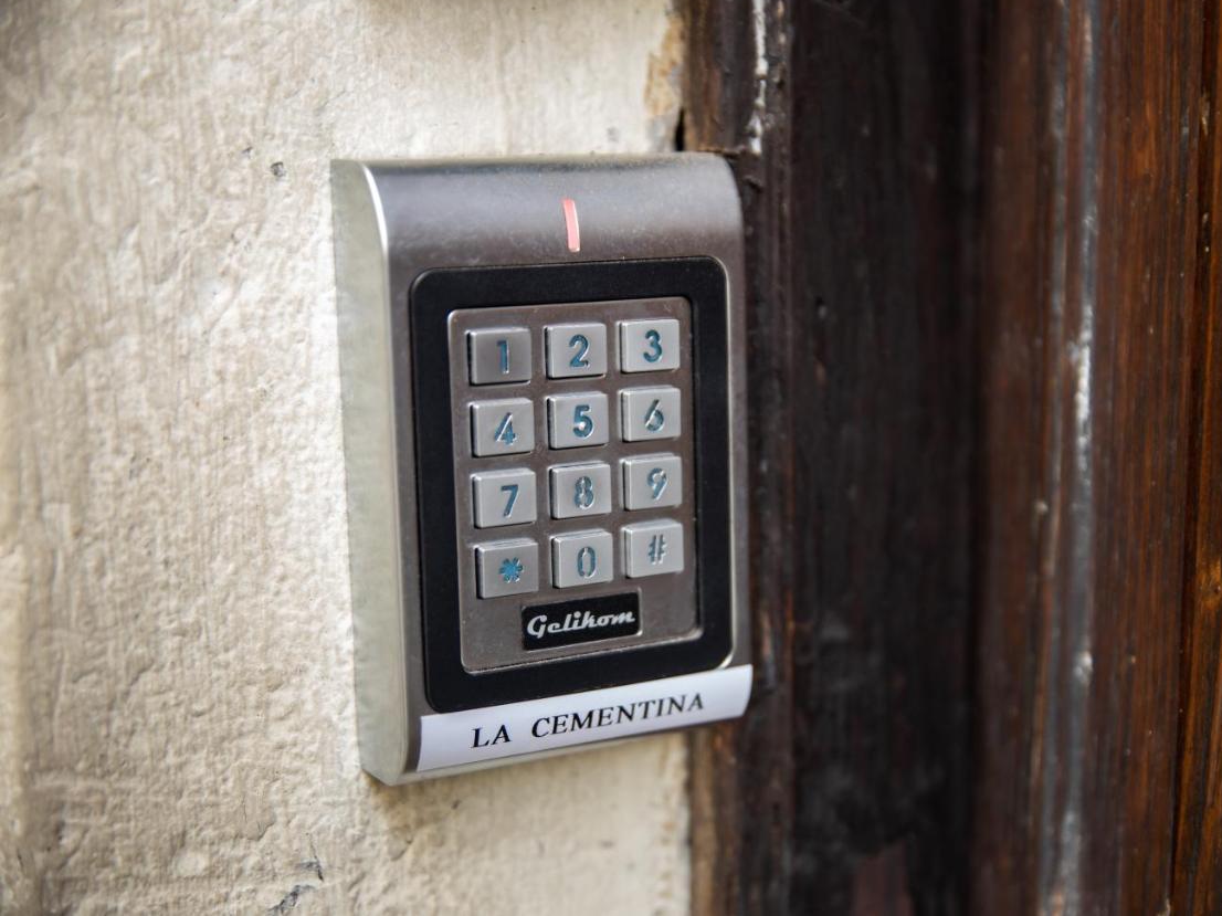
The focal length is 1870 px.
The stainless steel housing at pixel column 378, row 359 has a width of 8.7 cm.
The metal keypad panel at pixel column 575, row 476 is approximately 5.4 cm in width.
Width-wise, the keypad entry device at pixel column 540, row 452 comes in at 8.0 cm.
